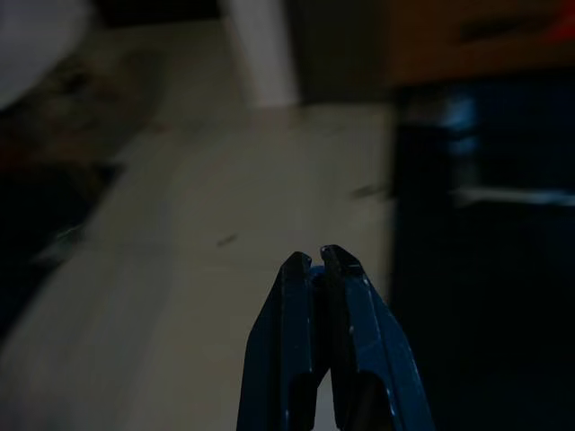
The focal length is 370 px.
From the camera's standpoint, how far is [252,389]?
6.6cm

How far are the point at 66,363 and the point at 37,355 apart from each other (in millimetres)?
82

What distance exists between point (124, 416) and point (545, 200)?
3.624 ft

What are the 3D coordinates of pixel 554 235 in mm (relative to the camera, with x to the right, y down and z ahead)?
(618, 55, 845)

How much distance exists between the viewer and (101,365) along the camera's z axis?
83.3 centimetres

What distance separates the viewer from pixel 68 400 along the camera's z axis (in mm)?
807

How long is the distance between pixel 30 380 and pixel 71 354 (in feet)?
0.326

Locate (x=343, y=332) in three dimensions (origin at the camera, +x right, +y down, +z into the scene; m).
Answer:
(0.010, 0.024, 0.072)

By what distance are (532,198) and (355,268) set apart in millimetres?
1008

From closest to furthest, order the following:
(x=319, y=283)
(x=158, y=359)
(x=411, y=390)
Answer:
1. (x=411, y=390)
2. (x=319, y=283)
3. (x=158, y=359)

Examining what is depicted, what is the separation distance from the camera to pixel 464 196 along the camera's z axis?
0.939 metres

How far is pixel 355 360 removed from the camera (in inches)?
2.62

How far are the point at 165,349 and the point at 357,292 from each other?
2.830 feet

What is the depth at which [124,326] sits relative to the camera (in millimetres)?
870

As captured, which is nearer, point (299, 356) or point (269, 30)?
point (299, 356)

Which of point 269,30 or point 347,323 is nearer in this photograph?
point 347,323

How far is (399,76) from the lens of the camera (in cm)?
74.3

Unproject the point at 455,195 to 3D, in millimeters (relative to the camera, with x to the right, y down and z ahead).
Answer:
(430, -44, 945)

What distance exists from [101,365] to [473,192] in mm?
1002

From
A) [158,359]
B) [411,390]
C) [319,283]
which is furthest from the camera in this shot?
[158,359]

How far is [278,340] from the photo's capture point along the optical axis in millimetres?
72

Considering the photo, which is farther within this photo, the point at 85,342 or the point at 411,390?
the point at 85,342

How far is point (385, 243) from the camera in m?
0.893
